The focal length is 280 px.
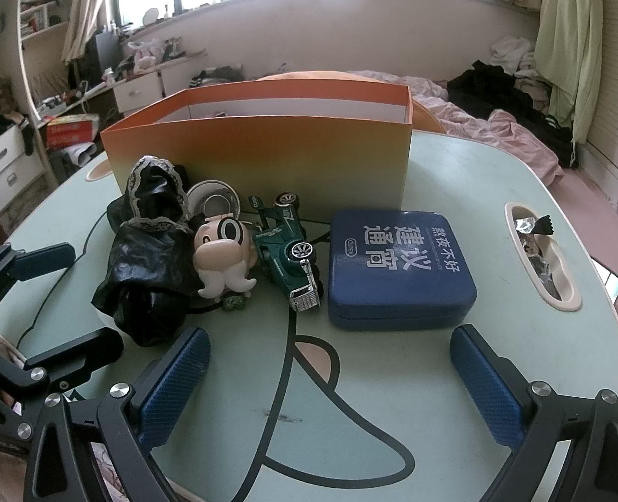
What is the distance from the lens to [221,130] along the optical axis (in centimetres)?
15.3

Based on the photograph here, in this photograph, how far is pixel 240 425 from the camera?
0.09 meters

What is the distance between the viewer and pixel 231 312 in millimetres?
132

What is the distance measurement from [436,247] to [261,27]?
5.269 feet

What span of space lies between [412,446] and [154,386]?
9.0 cm

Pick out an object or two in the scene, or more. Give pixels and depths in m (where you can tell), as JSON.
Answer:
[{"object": "black lace-trimmed cloth", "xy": [145, 266]}, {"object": "orange open-topped box", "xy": [261, 150], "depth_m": 0.158}, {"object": "moustached figurine", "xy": [224, 261], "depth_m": 0.116}, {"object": "green toy car", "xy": [287, 256], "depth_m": 0.117}, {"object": "blue tin", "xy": [399, 270], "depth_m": 0.116}, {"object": "mint-green table", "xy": [491, 192], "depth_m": 0.199}]

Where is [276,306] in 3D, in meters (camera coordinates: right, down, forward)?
(-0.016, 0.026, 0.134)

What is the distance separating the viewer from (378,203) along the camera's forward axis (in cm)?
16.5

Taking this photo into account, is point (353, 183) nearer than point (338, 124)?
No

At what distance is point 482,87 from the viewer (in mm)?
864

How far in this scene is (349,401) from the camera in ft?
0.32

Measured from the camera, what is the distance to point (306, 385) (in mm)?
104

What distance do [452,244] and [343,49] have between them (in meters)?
1.44

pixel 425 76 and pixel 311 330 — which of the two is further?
pixel 425 76

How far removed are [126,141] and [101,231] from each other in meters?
0.08

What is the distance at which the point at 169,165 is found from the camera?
0.13m

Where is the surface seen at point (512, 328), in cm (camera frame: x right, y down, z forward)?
(9.9, 3.9, 11.0)

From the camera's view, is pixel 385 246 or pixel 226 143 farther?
pixel 226 143
